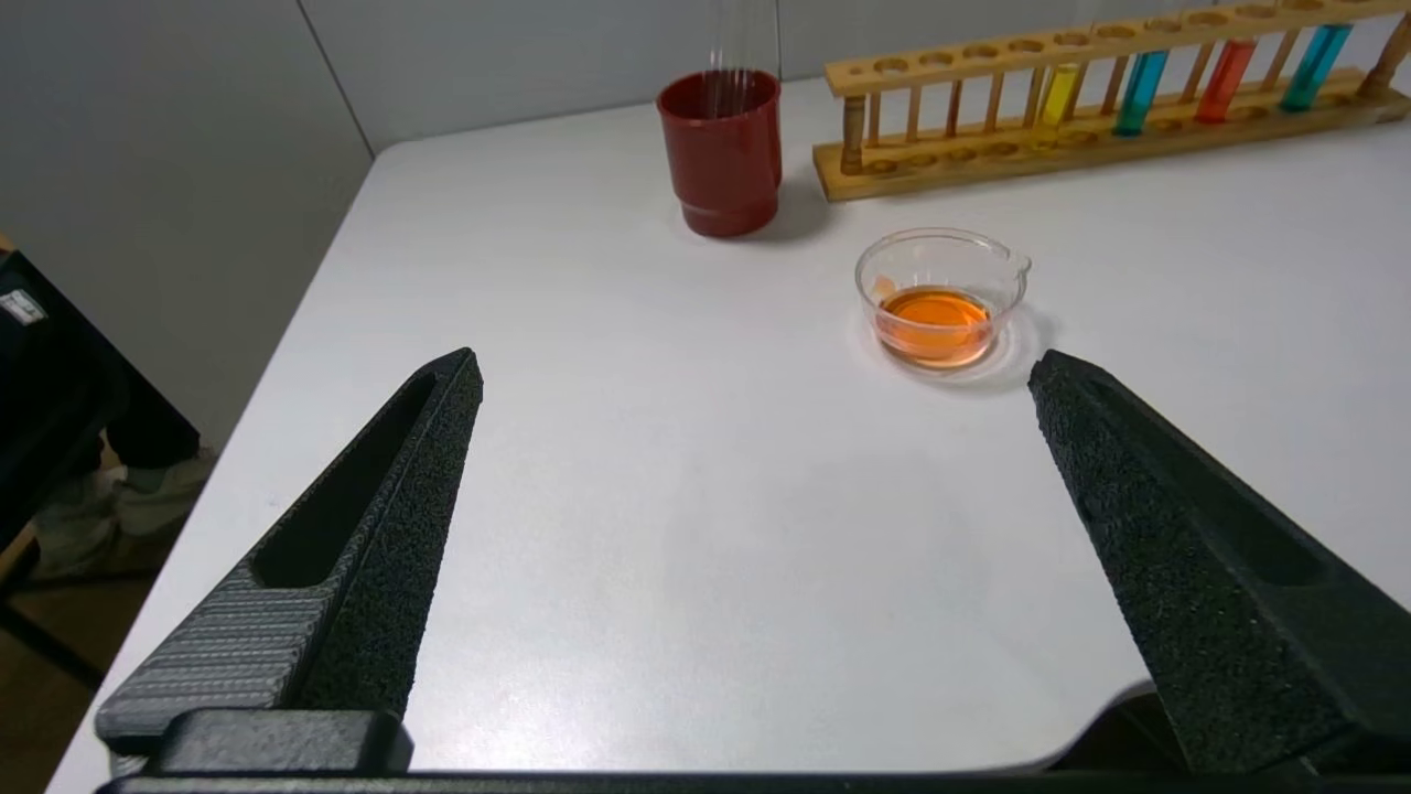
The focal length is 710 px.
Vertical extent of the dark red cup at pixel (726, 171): 0.084 meters
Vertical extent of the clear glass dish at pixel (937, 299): 0.033 meters
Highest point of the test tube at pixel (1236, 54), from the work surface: 0.066 meters
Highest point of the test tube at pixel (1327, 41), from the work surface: 0.062 meters
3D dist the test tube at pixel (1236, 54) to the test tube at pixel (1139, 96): 0.057 meters
